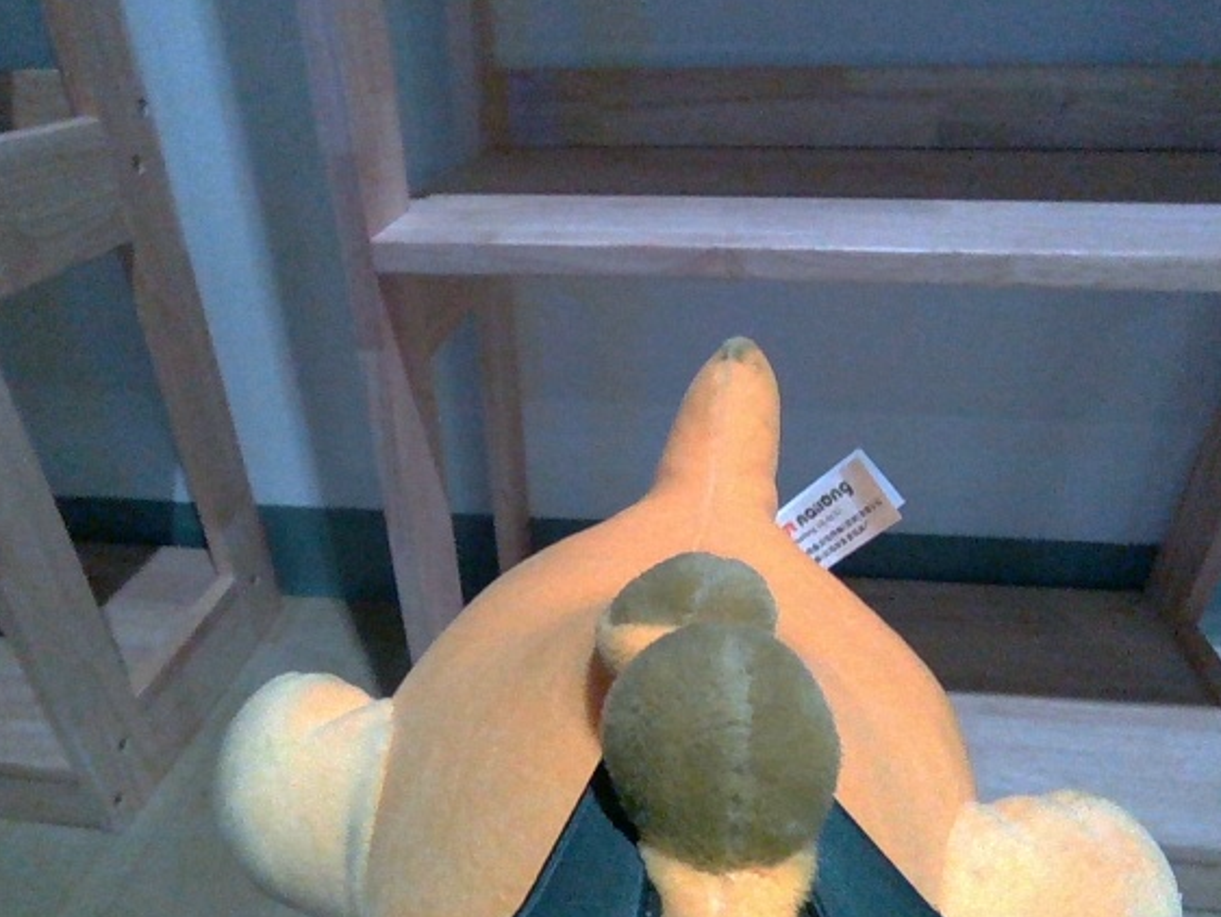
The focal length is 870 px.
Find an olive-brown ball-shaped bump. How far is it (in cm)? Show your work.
Position in the image: (722, 744)
Edges: (670, 636), (774, 862)
Apparent size = √((774 - 670)² + (862 - 636)²) = 249 px
Physical size ≈ 2.0 cm
Depth = focal length × physical size / apparent size = 870 × 2.0 / 249 = 7.0 cm
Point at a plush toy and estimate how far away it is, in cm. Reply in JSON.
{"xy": [672, 646], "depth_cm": 7.5}
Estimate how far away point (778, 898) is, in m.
0.068
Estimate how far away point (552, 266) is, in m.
0.428
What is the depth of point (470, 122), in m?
0.621
